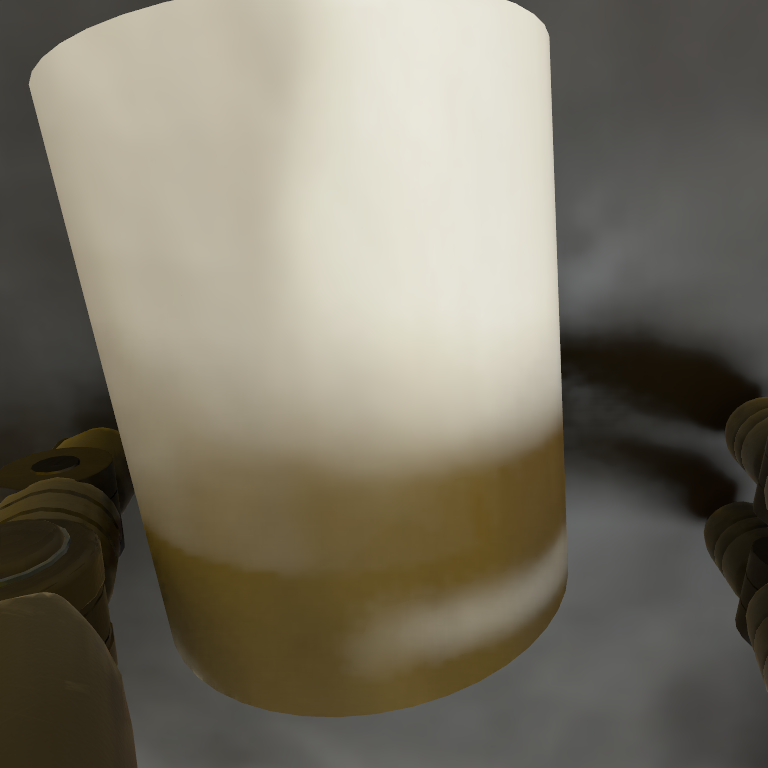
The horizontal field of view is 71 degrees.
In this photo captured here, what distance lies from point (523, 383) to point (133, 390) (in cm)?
6.0

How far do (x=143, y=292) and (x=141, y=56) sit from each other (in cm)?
2.8

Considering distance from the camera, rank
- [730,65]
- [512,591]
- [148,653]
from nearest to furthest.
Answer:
[512,591], [730,65], [148,653]

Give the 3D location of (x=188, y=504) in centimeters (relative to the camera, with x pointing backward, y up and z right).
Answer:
(-8.2, -1.8, -3.0)

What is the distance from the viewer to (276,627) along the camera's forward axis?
8.2cm

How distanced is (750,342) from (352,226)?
0.460ft

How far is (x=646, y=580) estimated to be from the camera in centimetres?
17.6

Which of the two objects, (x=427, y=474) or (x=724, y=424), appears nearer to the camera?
(x=427, y=474)

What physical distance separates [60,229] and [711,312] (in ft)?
0.618

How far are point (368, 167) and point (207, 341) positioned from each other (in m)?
0.030

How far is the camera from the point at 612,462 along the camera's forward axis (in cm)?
16.6

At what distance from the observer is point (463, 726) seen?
196 millimetres

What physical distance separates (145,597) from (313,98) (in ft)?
0.596

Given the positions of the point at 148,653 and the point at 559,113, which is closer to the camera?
the point at 559,113

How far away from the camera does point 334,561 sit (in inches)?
3.06

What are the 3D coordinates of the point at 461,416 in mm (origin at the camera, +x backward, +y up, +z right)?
(-77, -5, 11)

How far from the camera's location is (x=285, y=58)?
0.201ft

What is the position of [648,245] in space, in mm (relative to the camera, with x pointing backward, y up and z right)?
(-149, 38, 73)

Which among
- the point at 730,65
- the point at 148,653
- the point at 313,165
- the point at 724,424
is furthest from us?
the point at 148,653

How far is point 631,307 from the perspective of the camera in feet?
0.503

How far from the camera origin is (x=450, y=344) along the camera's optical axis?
2.92 inches

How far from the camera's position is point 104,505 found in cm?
11.7

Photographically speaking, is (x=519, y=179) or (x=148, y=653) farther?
(x=148, y=653)
